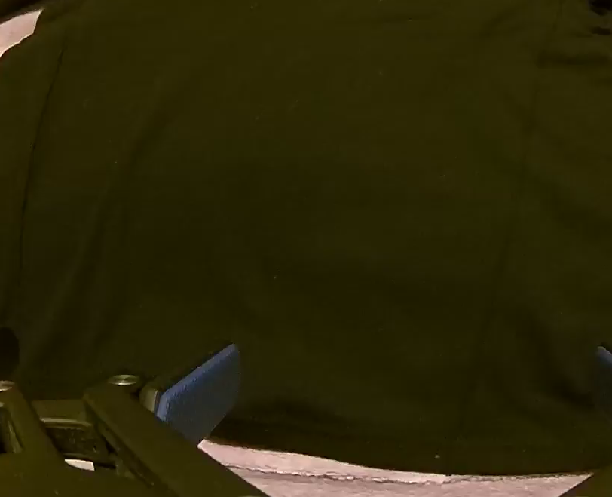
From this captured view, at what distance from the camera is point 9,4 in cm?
41.6

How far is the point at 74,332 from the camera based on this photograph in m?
0.275

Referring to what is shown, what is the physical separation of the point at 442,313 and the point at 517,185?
0.079 meters

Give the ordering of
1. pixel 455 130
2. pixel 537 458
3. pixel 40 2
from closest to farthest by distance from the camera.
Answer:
1. pixel 537 458
2. pixel 455 130
3. pixel 40 2

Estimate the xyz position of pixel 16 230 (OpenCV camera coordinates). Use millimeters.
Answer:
(-175, -8, 305)

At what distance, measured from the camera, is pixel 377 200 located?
279 mm

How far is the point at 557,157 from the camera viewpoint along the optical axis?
0.891 ft

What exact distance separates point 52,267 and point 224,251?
103 mm

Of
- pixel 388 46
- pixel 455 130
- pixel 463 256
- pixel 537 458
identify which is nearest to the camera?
pixel 537 458

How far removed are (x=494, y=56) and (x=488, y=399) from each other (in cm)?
20.6

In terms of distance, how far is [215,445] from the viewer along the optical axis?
24.9 centimetres

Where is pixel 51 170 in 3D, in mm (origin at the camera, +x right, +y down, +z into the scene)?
(-159, -44, 319)

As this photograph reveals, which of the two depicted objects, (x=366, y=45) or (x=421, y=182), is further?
(x=366, y=45)

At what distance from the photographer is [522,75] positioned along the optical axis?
30.5 centimetres

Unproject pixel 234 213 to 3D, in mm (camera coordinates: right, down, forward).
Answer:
(-38, -18, 290)

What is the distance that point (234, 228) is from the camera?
0.286 meters

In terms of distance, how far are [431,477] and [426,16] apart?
0.277m

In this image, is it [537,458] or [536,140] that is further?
[536,140]

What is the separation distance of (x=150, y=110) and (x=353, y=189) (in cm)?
14.0

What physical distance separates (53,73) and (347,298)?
266 mm

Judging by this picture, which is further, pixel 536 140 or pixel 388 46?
pixel 388 46

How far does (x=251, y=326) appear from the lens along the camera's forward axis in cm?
26.4

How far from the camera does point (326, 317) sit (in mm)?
260
